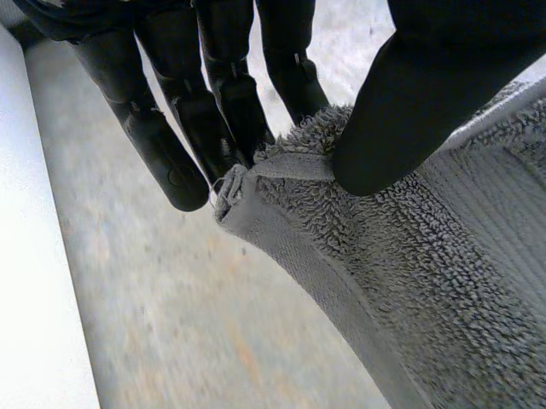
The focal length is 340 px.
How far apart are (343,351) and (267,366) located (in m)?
0.111

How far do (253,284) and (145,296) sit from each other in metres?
0.195

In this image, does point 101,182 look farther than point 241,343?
Yes

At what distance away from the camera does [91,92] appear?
891 millimetres

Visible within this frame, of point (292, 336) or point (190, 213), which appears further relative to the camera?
point (190, 213)

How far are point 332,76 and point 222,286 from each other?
53.6 cm

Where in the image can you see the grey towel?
(426, 282)

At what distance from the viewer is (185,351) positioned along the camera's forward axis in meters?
0.517

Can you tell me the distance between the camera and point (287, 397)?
0.454m

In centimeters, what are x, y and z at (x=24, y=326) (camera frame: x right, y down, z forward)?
(-34.9, 16.7, 46.4)

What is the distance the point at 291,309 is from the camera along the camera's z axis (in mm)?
513

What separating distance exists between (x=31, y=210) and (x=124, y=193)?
167 mm

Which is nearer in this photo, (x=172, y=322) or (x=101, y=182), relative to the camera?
(x=172, y=322)

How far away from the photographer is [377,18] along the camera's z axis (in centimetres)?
83.4

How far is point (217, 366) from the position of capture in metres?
0.495

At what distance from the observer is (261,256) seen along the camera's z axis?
1.878 feet

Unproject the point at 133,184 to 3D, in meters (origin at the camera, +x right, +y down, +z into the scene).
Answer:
(-0.299, -0.049, 0.712)

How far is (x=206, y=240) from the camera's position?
1.995 ft
